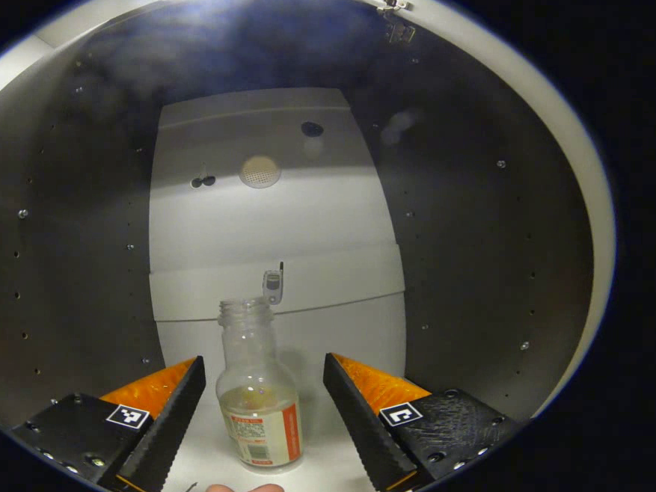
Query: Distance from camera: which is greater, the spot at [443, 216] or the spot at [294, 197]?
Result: It's the spot at [294, 197].
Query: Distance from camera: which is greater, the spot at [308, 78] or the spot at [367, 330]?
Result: It's the spot at [308, 78].
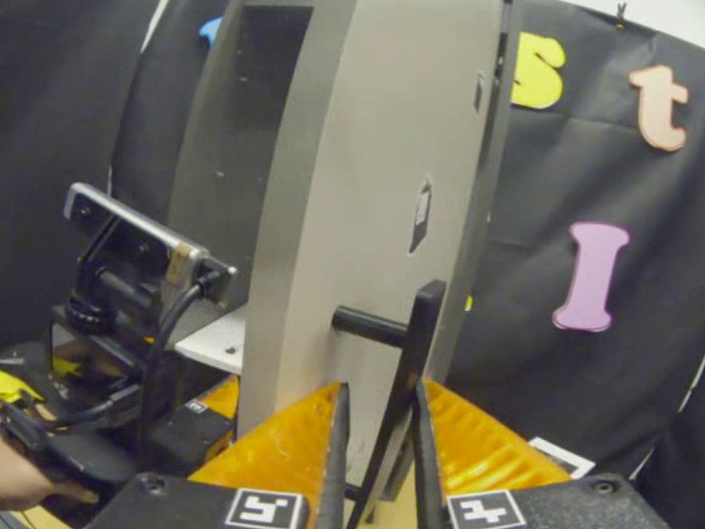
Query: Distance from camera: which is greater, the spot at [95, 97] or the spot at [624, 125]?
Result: It's the spot at [624, 125].
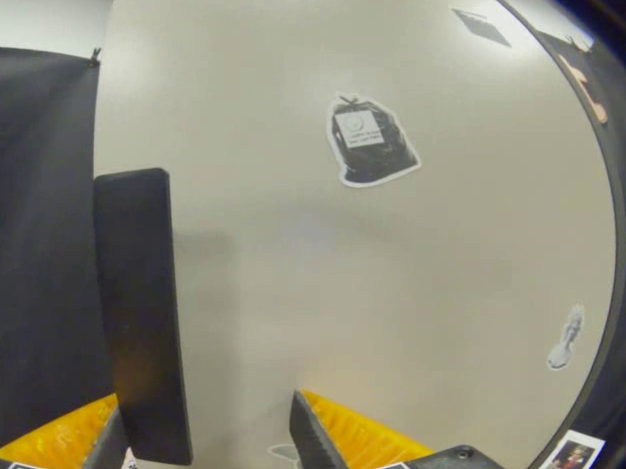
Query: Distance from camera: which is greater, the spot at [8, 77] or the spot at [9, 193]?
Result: It's the spot at [8, 77].
